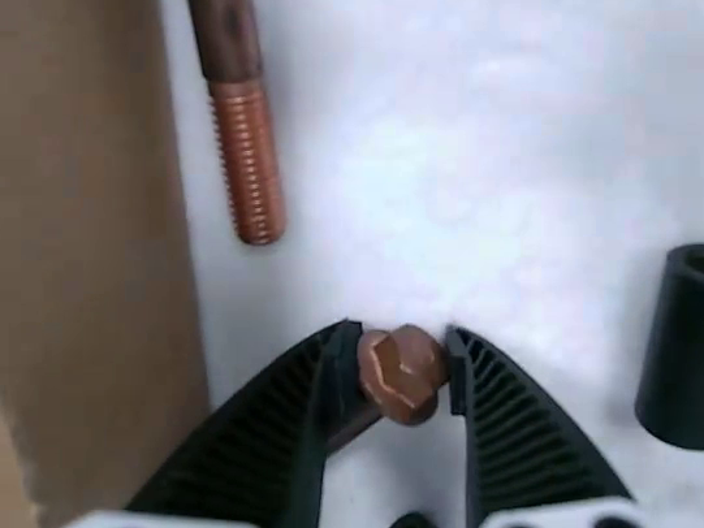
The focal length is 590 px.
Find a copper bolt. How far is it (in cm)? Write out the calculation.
Pixel: (241, 104)
Opposite edges: (236, 83), (264, 243)
Size in the image = sqrt((264 - 236)**2 + (243 - 83)**2) = 162 px
True size ~ 3.2 cm
Depth = focal length * true size / size in the image = 590 * 3.2 / 162 = 11.7 cm
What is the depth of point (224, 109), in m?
0.109
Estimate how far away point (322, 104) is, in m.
0.117
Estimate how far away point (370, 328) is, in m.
0.134
